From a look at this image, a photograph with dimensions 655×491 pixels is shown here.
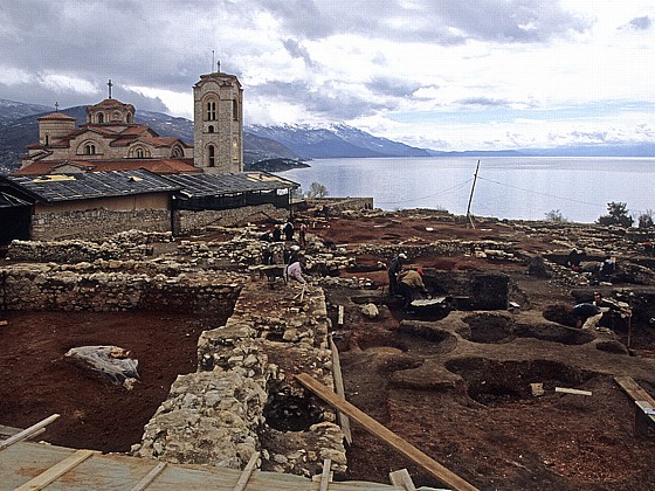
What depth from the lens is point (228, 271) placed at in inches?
539

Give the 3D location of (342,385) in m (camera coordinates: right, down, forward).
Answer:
(0.25, 2.39, 8.58)

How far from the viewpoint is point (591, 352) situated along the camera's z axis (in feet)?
37.2

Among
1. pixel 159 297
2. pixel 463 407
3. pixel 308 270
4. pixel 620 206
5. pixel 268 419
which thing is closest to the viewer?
pixel 268 419

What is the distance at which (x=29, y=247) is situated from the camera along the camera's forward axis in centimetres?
1604

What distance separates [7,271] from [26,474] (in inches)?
408

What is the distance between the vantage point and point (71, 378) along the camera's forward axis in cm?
811

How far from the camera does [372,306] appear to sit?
14.1 metres

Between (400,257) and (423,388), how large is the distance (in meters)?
12.5

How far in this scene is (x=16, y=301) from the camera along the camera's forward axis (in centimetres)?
1169

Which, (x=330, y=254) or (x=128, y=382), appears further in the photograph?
(x=330, y=254)

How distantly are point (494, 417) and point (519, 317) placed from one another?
5775mm

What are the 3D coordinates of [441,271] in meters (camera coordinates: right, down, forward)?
(4.27, 0.99, 18.83)

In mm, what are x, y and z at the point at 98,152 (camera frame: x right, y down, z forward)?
(-21333, -8669, 46468)

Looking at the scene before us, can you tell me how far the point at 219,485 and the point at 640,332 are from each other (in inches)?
593

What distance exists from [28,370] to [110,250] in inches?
325

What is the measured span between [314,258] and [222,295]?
8474 mm

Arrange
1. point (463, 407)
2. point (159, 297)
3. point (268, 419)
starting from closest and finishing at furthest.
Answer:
point (268, 419)
point (463, 407)
point (159, 297)

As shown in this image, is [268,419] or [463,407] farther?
[463,407]

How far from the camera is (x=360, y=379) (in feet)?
31.9

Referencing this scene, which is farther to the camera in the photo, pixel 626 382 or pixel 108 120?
pixel 108 120

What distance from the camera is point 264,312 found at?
9.79 metres

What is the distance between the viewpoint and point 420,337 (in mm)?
12669
